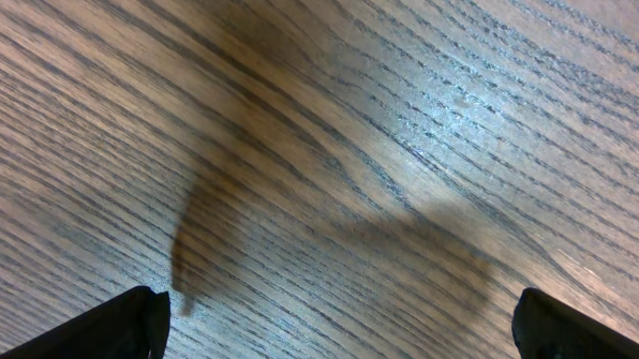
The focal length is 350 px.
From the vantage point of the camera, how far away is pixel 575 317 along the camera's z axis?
7.3 centimetres

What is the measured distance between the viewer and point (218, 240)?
0.342 feet

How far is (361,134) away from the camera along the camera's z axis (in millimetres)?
97

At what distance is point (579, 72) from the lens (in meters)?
0.093

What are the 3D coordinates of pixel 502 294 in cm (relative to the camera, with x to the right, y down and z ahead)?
(5.8, 3.6, 10.8)

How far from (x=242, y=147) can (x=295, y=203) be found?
0.022 metres

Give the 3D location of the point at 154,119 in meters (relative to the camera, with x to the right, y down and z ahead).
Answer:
(-0.045, -0.016, 0.097)

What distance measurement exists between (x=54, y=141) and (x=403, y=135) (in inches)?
3.84

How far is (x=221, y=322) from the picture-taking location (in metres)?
0.110

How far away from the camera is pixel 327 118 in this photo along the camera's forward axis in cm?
9.6

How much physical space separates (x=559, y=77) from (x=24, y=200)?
0.155 meters

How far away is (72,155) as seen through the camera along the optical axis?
0.325ft

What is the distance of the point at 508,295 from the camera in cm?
10.8

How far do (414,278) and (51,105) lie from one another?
0.376ft

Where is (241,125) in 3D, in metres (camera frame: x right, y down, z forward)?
(-0.021, -0.015, 0.097)

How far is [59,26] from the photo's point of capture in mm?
92

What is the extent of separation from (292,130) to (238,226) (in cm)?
3.3
